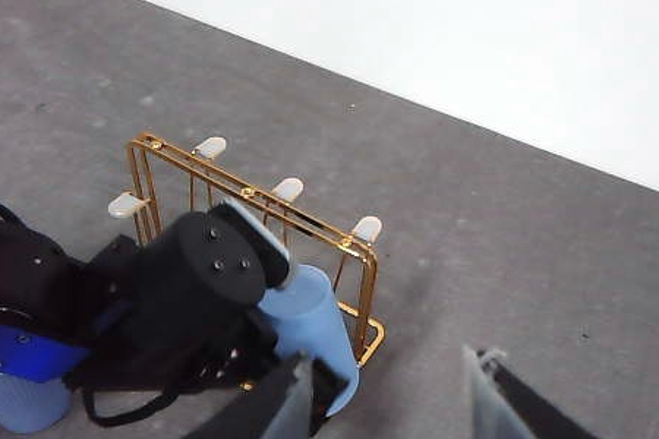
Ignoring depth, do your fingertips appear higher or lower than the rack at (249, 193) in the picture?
lower
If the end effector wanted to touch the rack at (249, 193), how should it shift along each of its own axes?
0.114 m left, 0.076 m down, 0.365 m forward
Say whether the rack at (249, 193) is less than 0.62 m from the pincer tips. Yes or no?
yes
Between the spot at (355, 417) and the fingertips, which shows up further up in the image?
the fingertips
